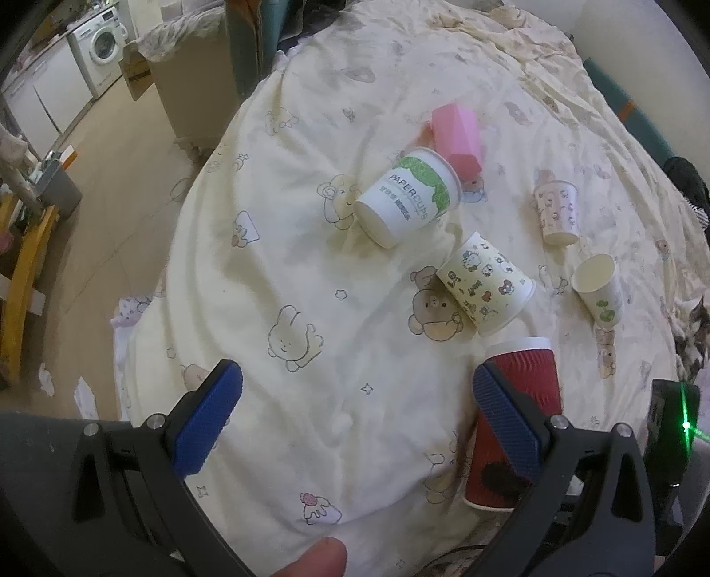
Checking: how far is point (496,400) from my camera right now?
3.4 inches

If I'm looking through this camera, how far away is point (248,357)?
7.0 inches

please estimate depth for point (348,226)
10.2 inches

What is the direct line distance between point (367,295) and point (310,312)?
2.1 inches

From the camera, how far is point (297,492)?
5.3 inches

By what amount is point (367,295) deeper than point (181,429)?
6.9 inches

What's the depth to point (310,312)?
8.3 inches

